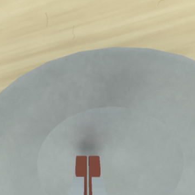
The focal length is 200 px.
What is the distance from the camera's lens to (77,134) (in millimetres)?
112

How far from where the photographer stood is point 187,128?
0.110 metres

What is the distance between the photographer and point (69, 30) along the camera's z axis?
0.303 ft

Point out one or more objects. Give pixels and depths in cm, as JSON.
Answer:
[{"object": "plate", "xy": [126, 118], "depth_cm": 11.0}]

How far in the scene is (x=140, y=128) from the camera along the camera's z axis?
113 millimetres

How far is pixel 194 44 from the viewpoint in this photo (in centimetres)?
10.0

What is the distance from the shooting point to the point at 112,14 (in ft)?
0.299

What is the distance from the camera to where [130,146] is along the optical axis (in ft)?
0.386

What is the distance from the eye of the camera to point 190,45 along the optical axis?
10.0 cm
